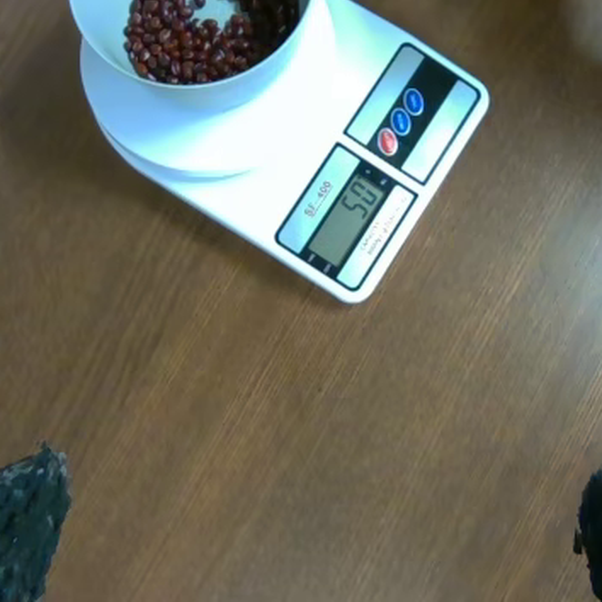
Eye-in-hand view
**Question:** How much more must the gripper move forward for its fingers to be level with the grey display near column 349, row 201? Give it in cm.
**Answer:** approx. 23.4 centimetres

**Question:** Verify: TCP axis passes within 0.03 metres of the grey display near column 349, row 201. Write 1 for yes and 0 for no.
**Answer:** 1

